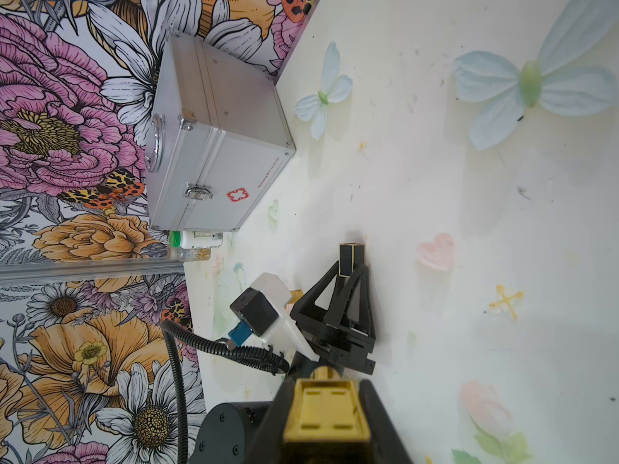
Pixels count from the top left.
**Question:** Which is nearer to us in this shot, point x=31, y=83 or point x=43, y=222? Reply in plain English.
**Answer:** Point x=31, y=83, I think.

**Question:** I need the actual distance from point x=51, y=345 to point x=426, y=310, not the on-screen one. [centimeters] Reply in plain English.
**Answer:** Close to 93.9 centimetres.

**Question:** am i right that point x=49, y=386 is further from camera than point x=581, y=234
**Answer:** Yes.

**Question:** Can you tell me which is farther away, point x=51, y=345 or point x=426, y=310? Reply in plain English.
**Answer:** Point x=51, y=345, by depth.

